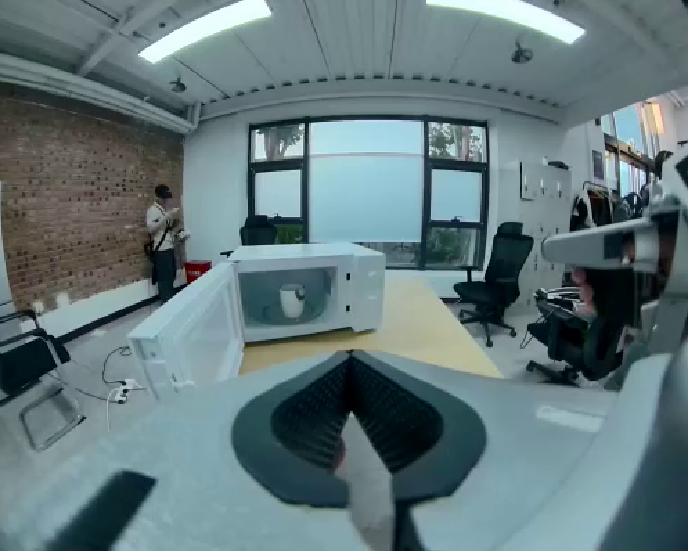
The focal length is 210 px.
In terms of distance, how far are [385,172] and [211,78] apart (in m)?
2.86

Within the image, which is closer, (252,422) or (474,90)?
(252,422)

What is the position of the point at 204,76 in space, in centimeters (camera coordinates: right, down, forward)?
(-187.0, -256.1, 170.4)

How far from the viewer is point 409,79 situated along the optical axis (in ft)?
6.80

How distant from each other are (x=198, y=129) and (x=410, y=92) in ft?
11.58

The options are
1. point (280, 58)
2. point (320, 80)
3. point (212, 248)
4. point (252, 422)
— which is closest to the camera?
point (252, 422)

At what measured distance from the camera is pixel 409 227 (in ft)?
10.12

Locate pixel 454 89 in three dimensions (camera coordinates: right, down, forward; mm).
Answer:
(1563, -2531, 2023)

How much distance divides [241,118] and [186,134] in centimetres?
118.6

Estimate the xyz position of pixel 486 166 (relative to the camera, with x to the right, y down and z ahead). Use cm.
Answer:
(217.9, -159.3, 254.4)

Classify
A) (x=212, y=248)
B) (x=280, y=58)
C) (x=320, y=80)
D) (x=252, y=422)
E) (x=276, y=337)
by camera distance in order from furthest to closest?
(x=212, y=248)
(x=320, y=80)
(x=280, y=58)
(x=276, y=337)
(x=252, y=422)

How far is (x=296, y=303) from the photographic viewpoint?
666 millimetres

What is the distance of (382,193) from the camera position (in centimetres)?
297.4

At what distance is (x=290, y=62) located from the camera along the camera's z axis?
1.75 meters

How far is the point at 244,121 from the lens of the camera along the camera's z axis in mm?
2638

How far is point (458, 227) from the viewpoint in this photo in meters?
2.93

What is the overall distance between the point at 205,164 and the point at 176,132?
2.753ft

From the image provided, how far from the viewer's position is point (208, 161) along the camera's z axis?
2862mm

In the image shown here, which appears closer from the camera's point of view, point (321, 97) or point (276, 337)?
point (276, 337)

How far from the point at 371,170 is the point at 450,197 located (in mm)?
1273

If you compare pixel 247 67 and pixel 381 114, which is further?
pixel 381 114

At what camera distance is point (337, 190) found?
3036mm

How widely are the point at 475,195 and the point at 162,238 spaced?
4.54m
